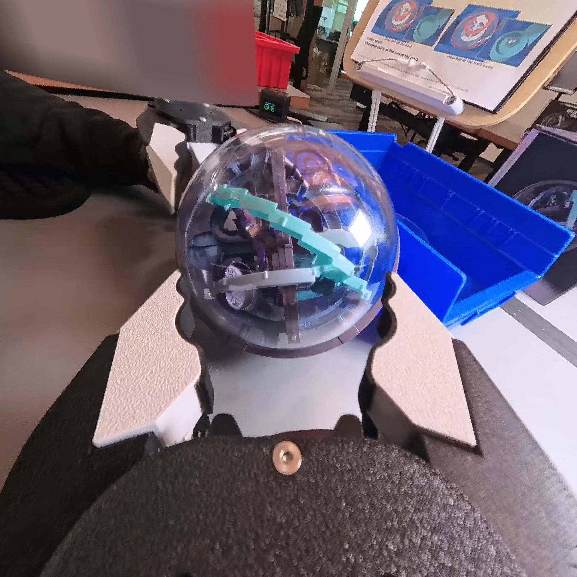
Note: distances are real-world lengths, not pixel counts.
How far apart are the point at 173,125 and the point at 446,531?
29.6 centimetres

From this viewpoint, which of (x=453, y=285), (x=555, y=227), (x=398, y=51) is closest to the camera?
(x=453, y=285)

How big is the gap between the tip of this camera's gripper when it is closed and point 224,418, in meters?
0.105

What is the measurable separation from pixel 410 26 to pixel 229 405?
60.3cm

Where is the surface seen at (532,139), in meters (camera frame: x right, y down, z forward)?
(0.314, -0.192, 0.312)

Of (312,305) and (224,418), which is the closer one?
(224,418)

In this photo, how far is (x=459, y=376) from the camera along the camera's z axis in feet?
0.232

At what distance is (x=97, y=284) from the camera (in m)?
0.226

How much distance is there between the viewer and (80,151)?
28.2cm

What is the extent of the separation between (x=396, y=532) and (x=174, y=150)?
24.3 centimetres

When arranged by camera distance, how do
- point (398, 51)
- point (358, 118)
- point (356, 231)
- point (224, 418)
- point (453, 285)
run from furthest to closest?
point (358, 118) → point (398, 51) → point (453, 285) → point (356, 231) → point (224, 418)

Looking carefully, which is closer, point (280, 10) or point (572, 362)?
point (572, 362)

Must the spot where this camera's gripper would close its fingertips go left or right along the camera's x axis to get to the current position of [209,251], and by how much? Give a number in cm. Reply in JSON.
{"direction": "left", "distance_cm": 4.4}

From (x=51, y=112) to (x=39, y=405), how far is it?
0.313m

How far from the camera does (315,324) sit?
132 mm

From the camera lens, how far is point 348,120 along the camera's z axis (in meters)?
3.827

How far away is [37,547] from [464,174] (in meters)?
0.446

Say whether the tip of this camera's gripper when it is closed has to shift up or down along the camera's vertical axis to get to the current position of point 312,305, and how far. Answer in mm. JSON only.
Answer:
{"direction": "down", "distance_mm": 23}

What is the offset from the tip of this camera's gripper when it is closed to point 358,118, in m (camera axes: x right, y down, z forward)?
(1.166, -2.810, 3.871)

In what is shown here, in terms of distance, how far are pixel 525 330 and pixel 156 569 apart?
0.405 m

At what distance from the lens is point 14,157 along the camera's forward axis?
0.275 meters

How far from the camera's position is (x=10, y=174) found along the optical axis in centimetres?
27.7

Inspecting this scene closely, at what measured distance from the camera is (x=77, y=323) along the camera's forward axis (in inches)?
7.79

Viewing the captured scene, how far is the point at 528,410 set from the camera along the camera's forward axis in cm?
22.3

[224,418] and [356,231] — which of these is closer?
[224,418]

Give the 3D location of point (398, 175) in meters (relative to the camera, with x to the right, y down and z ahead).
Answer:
(0.185, -0.189, 0.405)

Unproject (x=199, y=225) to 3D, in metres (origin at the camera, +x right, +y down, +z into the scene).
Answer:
(-0.049, -0.035, 0.135)
